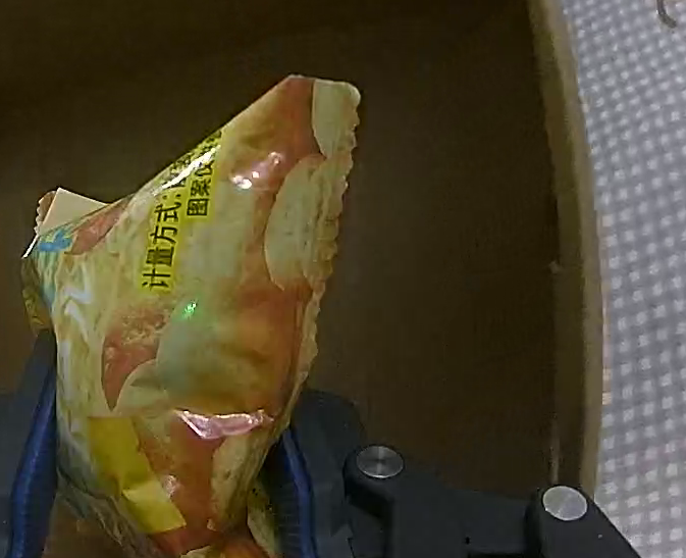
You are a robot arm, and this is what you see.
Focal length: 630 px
Of pixel (185, 372) and pixel (507, 437), which has the smaller depth?
Answer: pixel (185, 372)
Range to pixel (135, 227), in mm? No need to be exact.
Answer: 87 mm
Can you tell how far pixel (226, 161) is from the camera, in mm? No need to be exact.
Answer: 85 mm
Which is farther out, pixel (157, 270) or pixel (460, 222)?
Answer: pixel (460, 222)
Please estimate how far pixel (135, 227) lies from pixel (74, 28). Give it in mm. No need to be exact.
Answer: 163 mm
How far off is pixel (74, 28) from whoever took this picture, in mm? No need to be exact.
Answer: 207 mm
